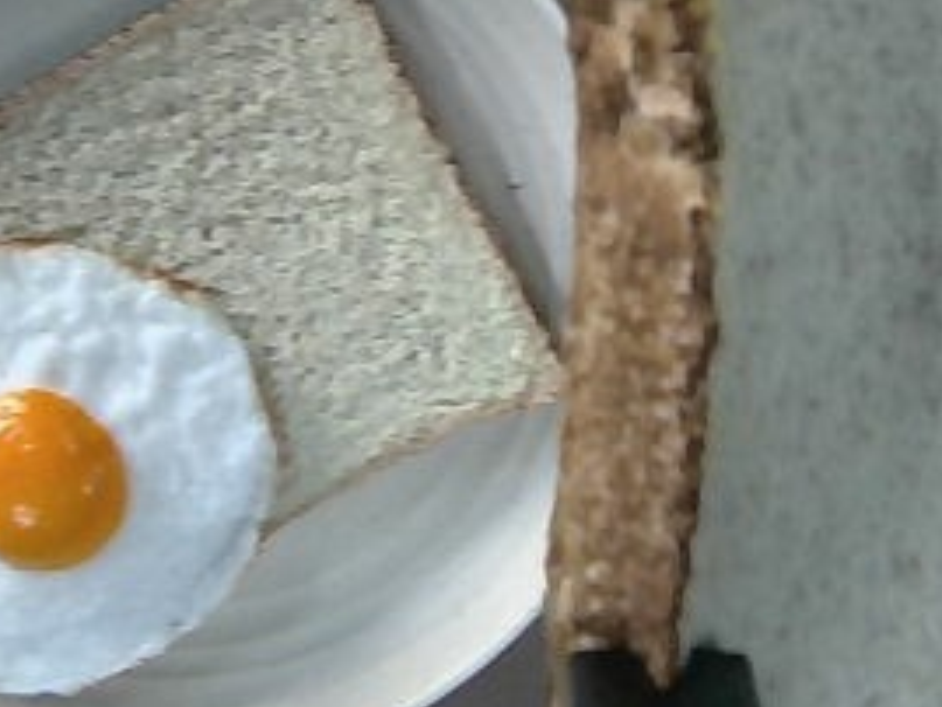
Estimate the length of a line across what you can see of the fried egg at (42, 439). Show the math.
Physical size ~ 9.2 cm
Opposite edges: (42, 246), (42, 691)
Apparent size = 691 - 246 = 445 px
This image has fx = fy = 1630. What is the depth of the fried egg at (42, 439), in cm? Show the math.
Depth = focal length * physical size / apparent size = 1630 * 9.2 / 445 = 33.7 cm
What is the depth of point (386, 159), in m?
0.323
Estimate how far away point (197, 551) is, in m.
0.327
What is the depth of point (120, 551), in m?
0.322
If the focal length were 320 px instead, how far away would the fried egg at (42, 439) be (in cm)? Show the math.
Depth = focal length * physical size / apparent size = 320 * 9.2 / 445 = 6.6 cm
